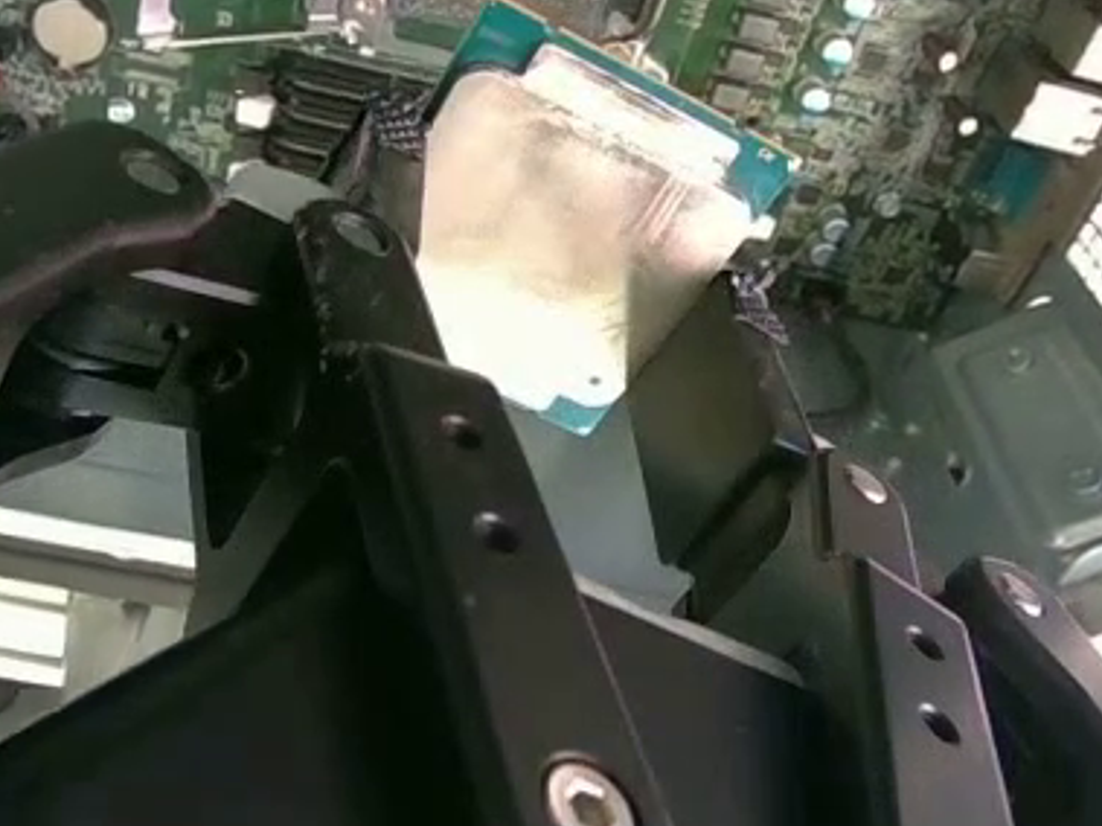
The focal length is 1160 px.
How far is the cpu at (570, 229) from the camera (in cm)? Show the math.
True size ~ 4.1 cm
Edges: (425, 142), (689, 301)
Size in pixels = sqrt((689 - 425)**2 + (301 - 142)**2) = 308 px
Distance from the camera = focal length * true size / size in pixels = 1160 * 4.1 / 308 = 15.4 cm
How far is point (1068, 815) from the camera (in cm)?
9.6
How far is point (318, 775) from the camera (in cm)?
6.5
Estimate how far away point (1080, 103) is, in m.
0.294
